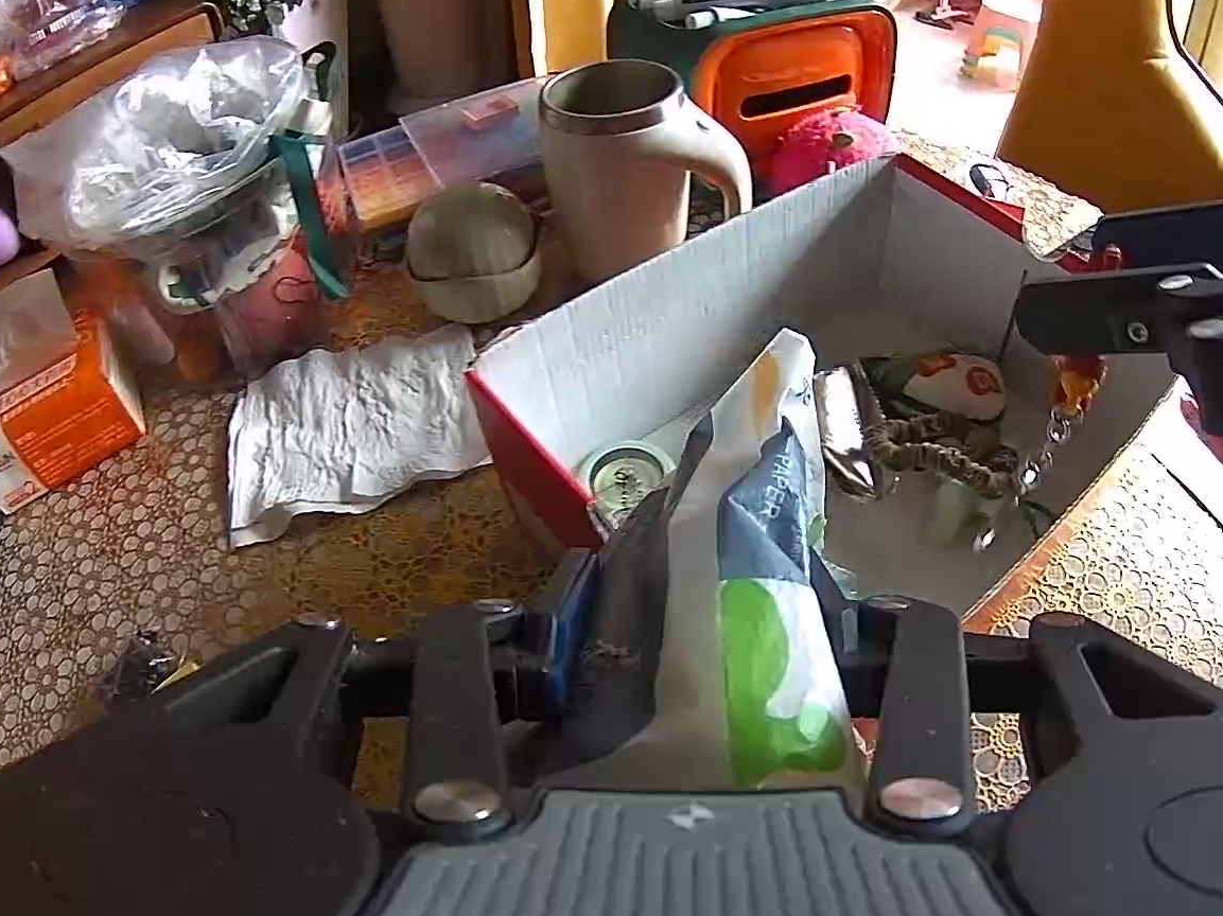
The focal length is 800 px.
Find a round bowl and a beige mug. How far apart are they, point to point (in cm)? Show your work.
Round bowl: pixel (474, 252), depth ≈ 45.3 cm
Beige mug: pixel (623, 171), depth ≈ 45.0 cm
Offset in the image plane ≈ 9.9 cm
Depth offset = 45.3 - 45.0 = 0.3 cm
Distance = √(offset in the image plane² + depth offset²) = √(9.9² + 0.3²) = 9.9 cm
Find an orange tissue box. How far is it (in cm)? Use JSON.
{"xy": [31, 401], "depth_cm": 37.0}
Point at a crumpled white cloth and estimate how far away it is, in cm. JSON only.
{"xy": [349, 414], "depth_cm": 44.8}
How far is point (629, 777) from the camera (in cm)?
8.4
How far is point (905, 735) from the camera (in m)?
0.07
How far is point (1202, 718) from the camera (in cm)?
6.2
